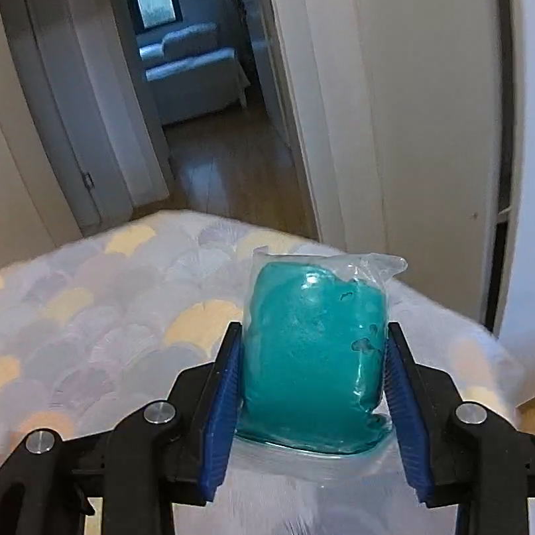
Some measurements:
1. If the open doorway were pushed to the teal clay bag near (315,358), would it move closer to the viewer or farther from the viewer?
Closer
2. To get to the open doorway, what vertical direction in the photo does the teal clay bag near (315,358) need to move in?
Up
3. What horizontal direction, left or right, takes the teal clay bag near (315,358) to the open doorway in this picture?
Left
4. Hey, can you tell me if the teal clay bag near (315,358) is narrower than 7 centimetres? Write 1 for yes and 0 for no.
1
